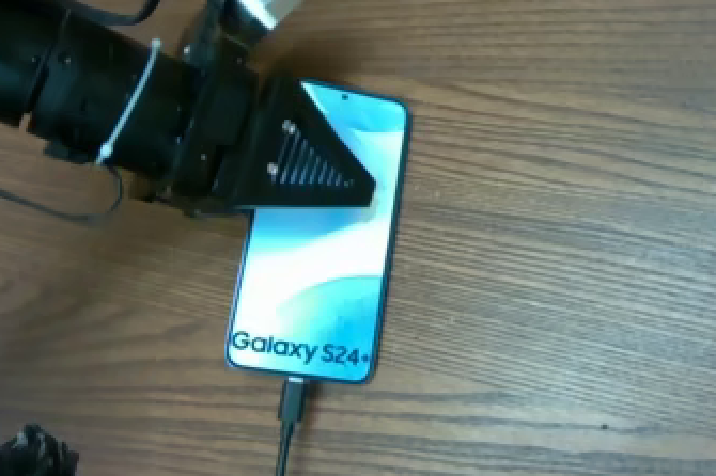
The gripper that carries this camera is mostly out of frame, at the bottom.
Input: Is the phone left or right of the robot hand?
Output: left
Input: How much more must the gripper move forward for its fingers to be level with the phone?
Output: 10.0 inches
